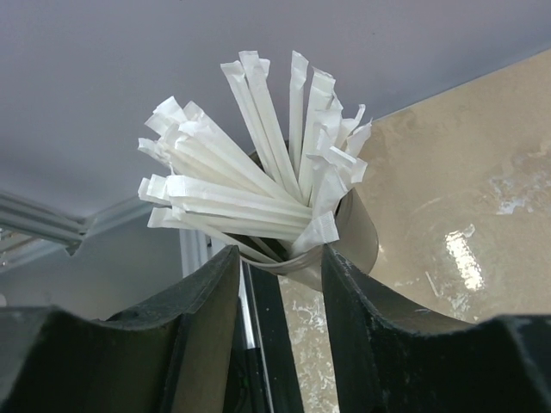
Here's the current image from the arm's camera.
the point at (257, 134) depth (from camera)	256 millimeters.
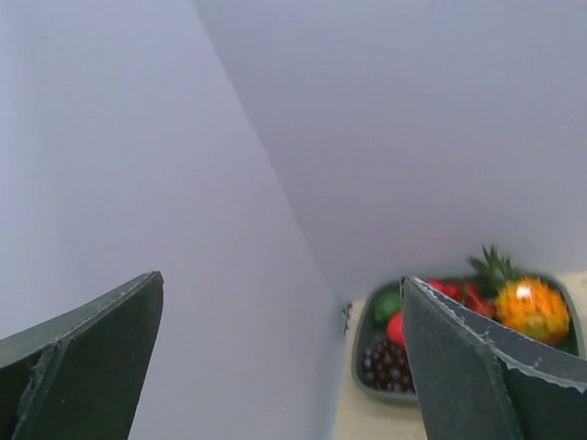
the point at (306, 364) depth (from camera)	763 millimeters.
